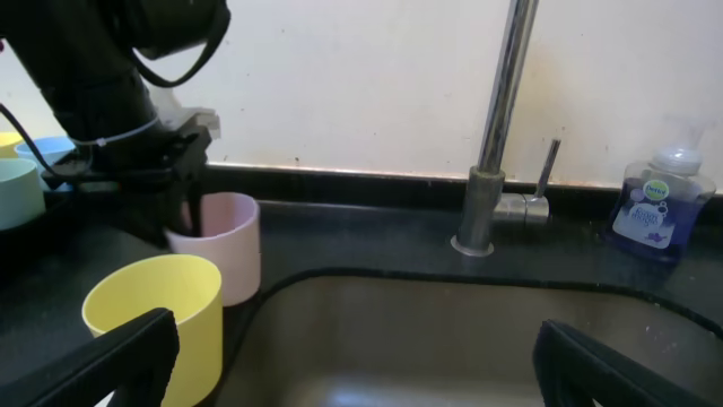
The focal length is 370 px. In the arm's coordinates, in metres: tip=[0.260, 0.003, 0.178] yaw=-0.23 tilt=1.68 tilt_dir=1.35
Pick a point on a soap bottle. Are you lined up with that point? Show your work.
Soap bottle: at (663, 204)
Where the gripper would land if lowered vertically: below the image
Offset right in the image ≈ 0.299 m
Offset up in the image ≈ 0.289 m
Image right, in the arm's axes = (cos(yaw), sin(yaw)) = (cos(-0.23), sin(-0.23)) = (0.974, -0.228)
Image up, in the arm's axes = (-sin(yaw), cos(yaw)) = (0.228, 0.974)
Move = offset right · image right + offset up · image up = 0.299 · (0.974, -0.228) + 0.289 · (0.228, 0.974) = (0.357, 0.213) m
New position = tip + move = (0.260, 0.003) + (0.357, 0.213) = (0.617, 0.216) m
Distance to move = √(0.357² + 0.213²) = 0.416 m
Lined up (within 0.02 m)? 0.416 ≥ 0.02, so no
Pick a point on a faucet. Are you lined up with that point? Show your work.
Faucet: at (504, 124)
Where the gripper would land if lowered vertically: below the image
Offset right in the image ≈ 0.117 m
Offset up in the image ≈ 0.285 m
Image right, in the arm's axes = (cos(yaw), sin(yaw)) = (cos(-0.23), sin(-0.23)) = (0.974, -0.228)
Image up, in the arm's axes = (-sin(yaw), cos(yaw)) = (0.228, 0.974)
Move = offset right · image right + offset up · image up = 0.117 · (0.974, -0.228) + 0.285 · (0.228, 0.974) = (0.179, 0.251) m
New position = tip + move = (0.260, 0.003) + (0.179, 0.251) = (0.439, 0.254) m
Distance to move = √(0.179² + 0.251²) = 0.308 m
Lined up (within 0.02 m)? 0.308 ≥ 0.02, so no
